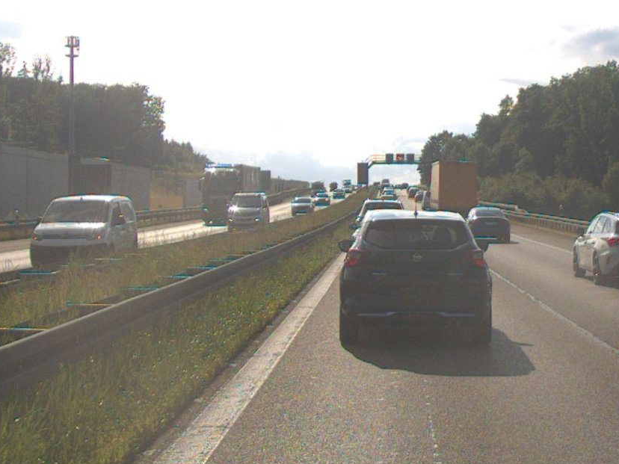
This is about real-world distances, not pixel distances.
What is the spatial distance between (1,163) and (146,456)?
74111 millimetres

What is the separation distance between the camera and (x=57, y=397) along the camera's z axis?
7.38 m

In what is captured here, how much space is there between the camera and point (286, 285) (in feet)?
66.0

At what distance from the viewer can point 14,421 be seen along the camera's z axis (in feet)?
22.6

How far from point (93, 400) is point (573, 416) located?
363 centimetres

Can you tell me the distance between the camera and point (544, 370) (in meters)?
11.3

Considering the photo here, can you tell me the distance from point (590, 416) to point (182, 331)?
3.99m

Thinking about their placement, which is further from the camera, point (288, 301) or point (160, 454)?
point (288, 301)

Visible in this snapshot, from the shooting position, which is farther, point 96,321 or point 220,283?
point 220,283

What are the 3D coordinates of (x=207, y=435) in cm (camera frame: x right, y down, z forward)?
(-67, 130, 820)

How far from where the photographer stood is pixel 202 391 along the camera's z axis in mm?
10228

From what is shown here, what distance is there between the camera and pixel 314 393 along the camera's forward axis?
10.1 metres

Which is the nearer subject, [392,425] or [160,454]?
[160,454]

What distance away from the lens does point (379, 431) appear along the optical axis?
8355 millimetres

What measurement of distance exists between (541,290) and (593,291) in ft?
3.33

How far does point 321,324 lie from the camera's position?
52.2 feet

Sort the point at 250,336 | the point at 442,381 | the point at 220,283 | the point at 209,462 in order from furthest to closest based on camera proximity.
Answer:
1. the point at 220,283
2. the point at 250,336
3. the point at 442,381
4. the point at 209,462

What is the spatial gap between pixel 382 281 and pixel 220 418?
4732mm

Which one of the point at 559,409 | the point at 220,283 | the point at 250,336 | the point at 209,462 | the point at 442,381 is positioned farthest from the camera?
the point at 220,283

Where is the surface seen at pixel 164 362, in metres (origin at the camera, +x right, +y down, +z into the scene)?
(-1.15, 0.99, 9.83)

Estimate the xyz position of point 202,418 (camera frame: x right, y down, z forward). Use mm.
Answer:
(-766, 1294, 8923)

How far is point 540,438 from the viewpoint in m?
8.03

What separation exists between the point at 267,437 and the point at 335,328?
7.32 meters
